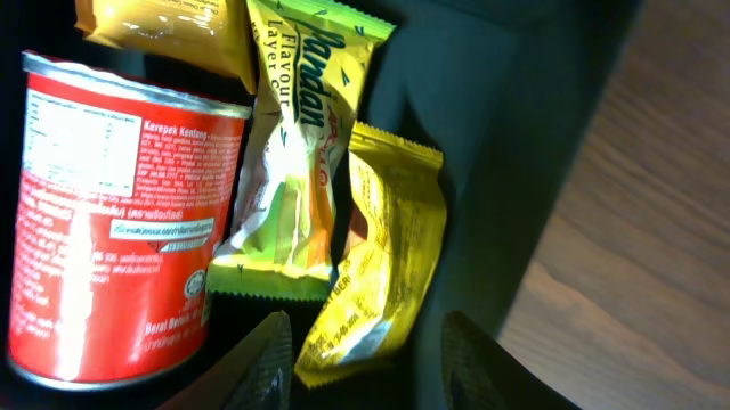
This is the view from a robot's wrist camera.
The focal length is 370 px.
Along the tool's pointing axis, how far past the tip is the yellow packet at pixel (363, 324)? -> Approx. 1.6 inches.
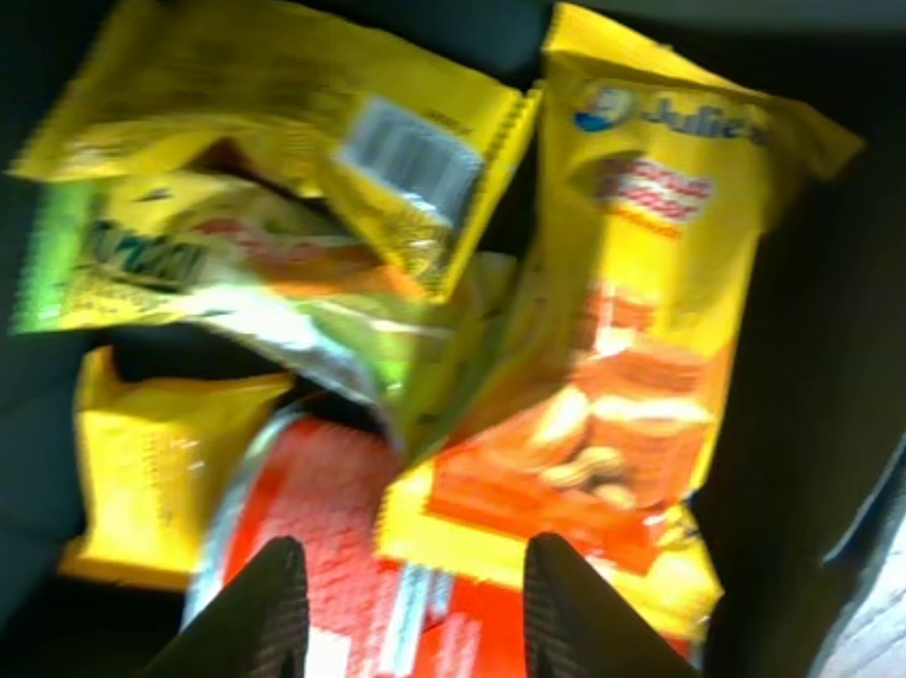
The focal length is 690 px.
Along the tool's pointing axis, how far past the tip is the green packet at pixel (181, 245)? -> Approx. 3.0 inches.
